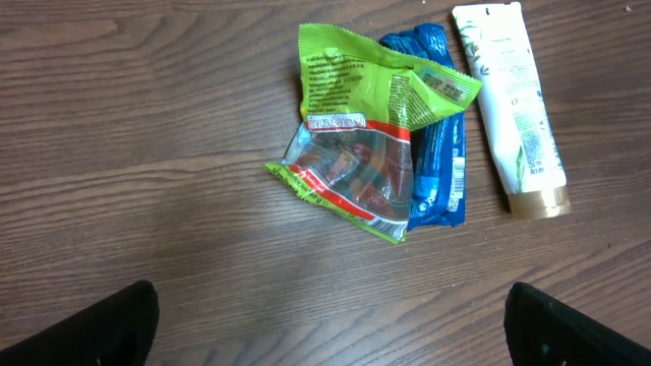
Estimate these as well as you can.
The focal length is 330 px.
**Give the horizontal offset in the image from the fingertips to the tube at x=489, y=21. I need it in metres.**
0.157 m to the right or so.

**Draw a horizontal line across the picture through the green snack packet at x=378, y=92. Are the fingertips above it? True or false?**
False.

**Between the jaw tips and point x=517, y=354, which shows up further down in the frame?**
In the frame, point x=517, y=354 appears further down.

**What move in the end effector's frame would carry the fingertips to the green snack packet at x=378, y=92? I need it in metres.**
Move the gripper 0.039 m to the right, 0.025 m up and 0.182 m forward.

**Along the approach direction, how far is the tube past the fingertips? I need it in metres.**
Close to 0.283 m.

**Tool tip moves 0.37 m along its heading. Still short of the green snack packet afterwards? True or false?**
false

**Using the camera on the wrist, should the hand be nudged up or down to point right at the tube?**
Go up to aim at the tube.

